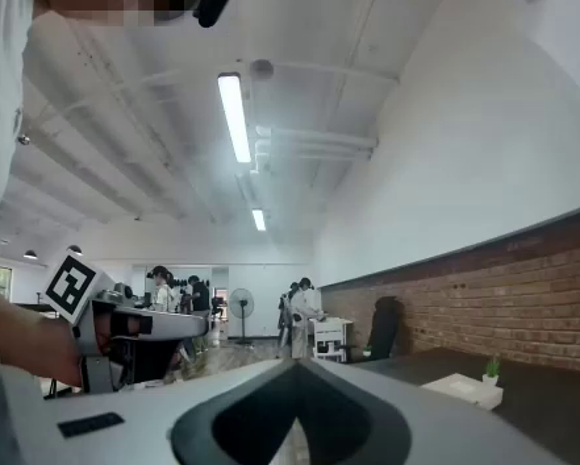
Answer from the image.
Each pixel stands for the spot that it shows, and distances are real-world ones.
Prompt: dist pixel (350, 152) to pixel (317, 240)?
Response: 319 cm.

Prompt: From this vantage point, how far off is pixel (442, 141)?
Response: 110 cm.

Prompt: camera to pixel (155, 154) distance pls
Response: 275 cm.

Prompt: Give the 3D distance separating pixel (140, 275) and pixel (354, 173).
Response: 546 cm.

